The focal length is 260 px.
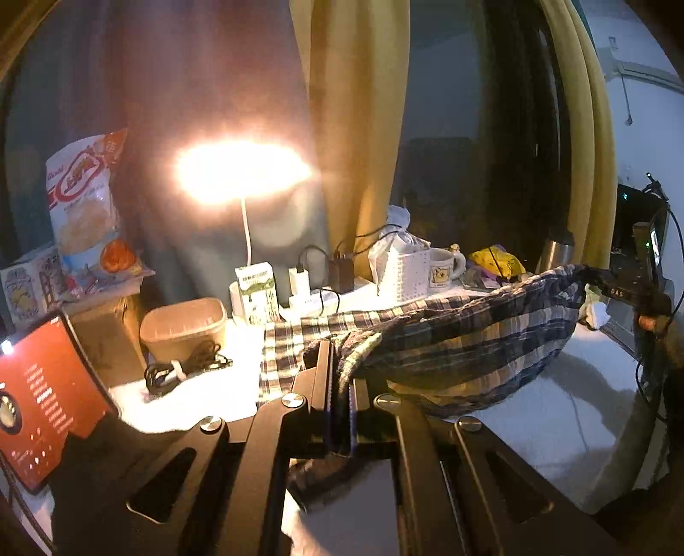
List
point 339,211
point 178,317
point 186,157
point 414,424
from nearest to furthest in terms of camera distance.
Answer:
point 414,424, point 186,157, point 178,317, point 339,211

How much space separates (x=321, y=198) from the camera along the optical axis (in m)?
0.450

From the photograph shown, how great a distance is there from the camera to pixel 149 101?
0.263m

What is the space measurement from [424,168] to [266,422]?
82.7 centimetres

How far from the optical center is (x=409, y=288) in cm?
53.7

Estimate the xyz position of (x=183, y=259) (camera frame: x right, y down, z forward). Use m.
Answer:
(-0.289, -0.043, 0.421)

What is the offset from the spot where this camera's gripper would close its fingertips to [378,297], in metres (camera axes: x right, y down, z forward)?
(0.081, -0.004, 0.430)

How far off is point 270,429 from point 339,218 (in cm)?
48.8

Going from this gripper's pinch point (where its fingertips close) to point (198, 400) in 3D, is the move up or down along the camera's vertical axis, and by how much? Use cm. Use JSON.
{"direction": "down", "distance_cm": 13.2}

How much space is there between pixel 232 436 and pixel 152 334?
40.1cm

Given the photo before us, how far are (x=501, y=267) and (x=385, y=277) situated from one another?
0.318m

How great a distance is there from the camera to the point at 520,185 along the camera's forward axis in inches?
34.18

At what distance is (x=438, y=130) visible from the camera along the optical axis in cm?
76.0

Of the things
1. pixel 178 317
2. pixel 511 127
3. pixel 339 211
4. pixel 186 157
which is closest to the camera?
pixel 186 157

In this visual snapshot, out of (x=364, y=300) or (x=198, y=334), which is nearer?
(x=198, y=334)

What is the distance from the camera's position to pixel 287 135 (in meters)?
0.351

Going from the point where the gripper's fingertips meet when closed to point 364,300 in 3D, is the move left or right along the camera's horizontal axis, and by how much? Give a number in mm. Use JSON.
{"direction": "right", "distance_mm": 49}

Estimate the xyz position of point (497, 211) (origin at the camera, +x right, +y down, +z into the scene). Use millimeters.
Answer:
(697, -318, 988)

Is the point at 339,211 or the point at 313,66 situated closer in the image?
the point at 313,66

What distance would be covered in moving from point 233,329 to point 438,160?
0.775m

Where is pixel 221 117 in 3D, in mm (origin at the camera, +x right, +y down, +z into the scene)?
(-186, -259, 321)

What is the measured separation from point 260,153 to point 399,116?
0.267m

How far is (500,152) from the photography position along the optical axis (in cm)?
89.9

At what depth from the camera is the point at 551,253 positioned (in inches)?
18.32

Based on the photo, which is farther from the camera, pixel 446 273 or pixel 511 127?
pixel 511 127

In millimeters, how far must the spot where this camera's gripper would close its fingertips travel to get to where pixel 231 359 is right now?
325

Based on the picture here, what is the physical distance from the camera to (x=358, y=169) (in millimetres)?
474
